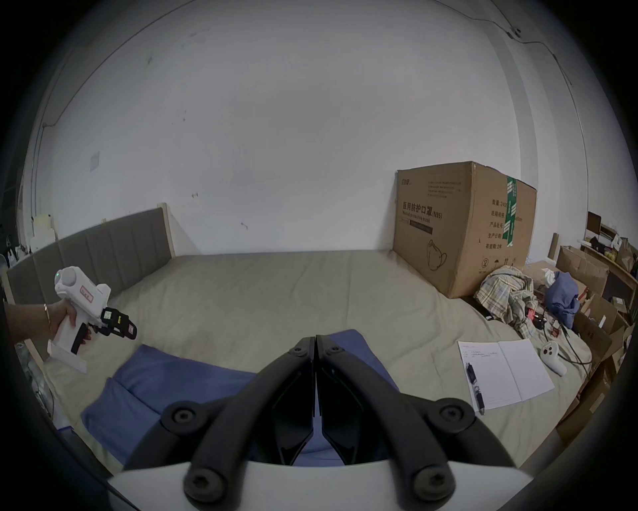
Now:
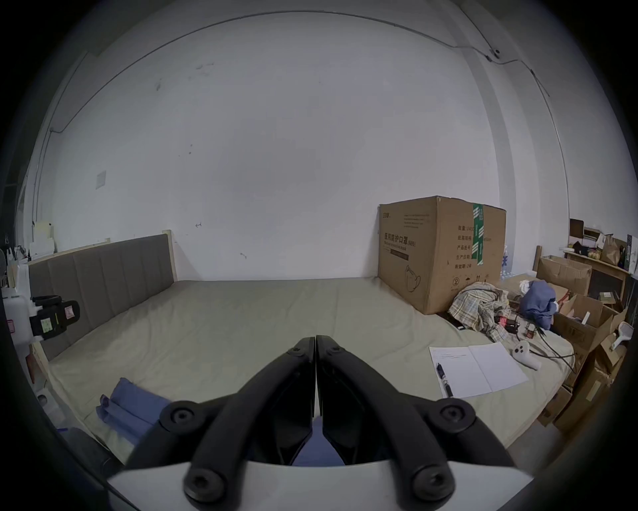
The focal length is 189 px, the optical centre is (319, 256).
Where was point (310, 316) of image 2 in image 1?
[319, 297]
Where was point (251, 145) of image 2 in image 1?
[251, 105]
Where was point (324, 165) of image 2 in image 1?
[335, 124]
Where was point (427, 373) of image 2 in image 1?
[453, 376]
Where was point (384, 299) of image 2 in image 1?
[402, 278]
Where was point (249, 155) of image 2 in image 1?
[248, 115]
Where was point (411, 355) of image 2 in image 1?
[439, 351]
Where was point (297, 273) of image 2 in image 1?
[305, 245]
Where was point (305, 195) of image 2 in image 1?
[313, 157]
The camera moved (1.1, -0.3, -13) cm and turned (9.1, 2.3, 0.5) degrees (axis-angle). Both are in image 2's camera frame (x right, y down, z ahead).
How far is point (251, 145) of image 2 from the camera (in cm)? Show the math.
In image 1: (251, 105)
Lens distortion: too large to triangulate
Depth by eye ≈ 107.7 cm
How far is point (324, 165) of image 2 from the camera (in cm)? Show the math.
In image 1: (335, 124)
Lens distortion: too large to triangulate
Depth by eye ≈ 113.9 cm
